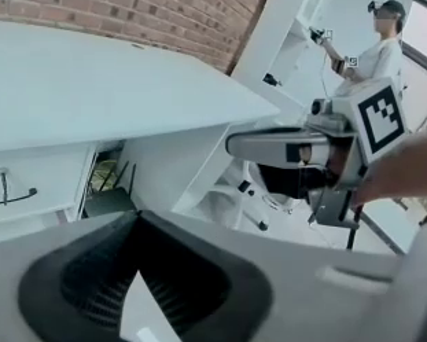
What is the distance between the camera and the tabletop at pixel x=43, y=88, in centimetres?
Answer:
23.7 cm
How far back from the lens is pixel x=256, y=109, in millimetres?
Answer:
789 mm
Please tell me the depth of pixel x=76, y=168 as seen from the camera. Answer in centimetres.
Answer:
34.3 cm
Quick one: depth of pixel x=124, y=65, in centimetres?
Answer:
49.8 cm
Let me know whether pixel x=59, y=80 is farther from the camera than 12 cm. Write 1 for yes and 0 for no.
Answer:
1
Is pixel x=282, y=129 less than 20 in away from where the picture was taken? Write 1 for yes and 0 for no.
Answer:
1
